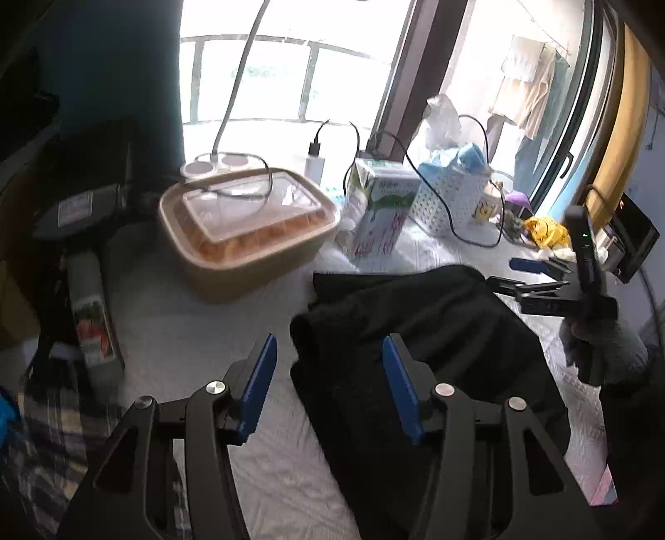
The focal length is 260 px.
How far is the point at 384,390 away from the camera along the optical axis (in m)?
0.166

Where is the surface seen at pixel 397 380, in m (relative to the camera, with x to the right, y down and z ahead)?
(0.027, 0.042, 0.091)

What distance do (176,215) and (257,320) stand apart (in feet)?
0.366

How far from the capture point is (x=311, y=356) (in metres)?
0.183

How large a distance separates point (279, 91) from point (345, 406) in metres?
1.884

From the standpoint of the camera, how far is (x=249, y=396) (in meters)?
0.076

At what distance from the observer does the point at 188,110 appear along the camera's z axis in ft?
4.146

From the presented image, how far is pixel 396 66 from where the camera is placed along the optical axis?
31.5 cm

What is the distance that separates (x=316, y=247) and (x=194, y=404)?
193 mm

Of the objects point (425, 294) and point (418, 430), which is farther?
point (425, 294)

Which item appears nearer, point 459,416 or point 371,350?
point 459,416

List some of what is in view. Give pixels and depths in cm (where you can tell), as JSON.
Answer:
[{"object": "white quilted cover", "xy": [200, 332], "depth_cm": 18.4}, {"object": "plaid cloth", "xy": [54, 449]}, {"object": "white perforated basket", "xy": [453, 200], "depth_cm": 32.1}, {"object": "milk carton", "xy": [378, 208], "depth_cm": 24.8}, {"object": "lidded food container", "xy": [249, 224], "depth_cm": 19.5}, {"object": "black pants", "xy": [420, 332], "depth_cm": 20.1}]

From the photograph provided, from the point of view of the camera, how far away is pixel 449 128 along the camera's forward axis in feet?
1.085

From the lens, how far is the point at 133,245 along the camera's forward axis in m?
0.223

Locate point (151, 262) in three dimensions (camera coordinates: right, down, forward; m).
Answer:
(-0.183, -0.011, 0.216)

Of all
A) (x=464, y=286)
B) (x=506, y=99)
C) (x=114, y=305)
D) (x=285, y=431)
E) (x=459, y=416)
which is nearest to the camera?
(x=459, y=416)

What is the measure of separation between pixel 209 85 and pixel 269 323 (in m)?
1.783

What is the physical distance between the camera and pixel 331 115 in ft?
5.543
